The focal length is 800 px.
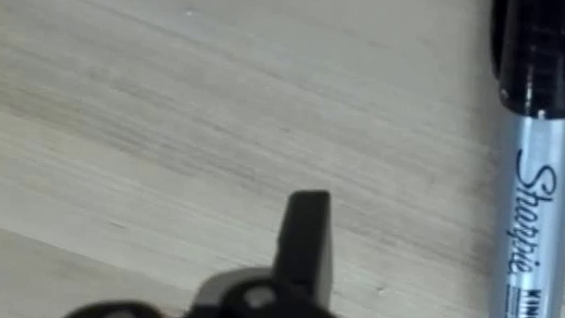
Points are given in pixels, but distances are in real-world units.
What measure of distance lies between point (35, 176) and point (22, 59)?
0.038 m

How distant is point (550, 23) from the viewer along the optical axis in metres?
0.181

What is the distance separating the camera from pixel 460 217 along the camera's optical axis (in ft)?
0.766

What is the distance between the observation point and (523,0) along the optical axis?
0.598 ft

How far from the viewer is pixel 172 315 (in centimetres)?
27.3

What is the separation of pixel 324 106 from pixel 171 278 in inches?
3.20

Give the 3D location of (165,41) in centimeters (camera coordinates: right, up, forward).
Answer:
(-3.2, 3.3, 22.7)

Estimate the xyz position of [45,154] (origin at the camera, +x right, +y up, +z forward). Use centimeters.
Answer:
(-7.0, 0.1, 25.3)

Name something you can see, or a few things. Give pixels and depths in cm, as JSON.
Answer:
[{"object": "pen", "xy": [542, 144], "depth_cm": 19.5}]

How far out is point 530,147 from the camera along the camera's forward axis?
196 millimetres

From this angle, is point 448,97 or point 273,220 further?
point 273,220

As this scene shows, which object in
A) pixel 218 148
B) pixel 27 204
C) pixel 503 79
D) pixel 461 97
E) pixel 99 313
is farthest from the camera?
pixel 27 204

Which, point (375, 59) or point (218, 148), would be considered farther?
point (218, 148)

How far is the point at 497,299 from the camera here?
22.5cm

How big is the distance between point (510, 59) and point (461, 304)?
9.1 centimetres

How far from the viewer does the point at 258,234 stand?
0.251m

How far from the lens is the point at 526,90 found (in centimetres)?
19.0

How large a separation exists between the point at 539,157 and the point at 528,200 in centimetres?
1.3
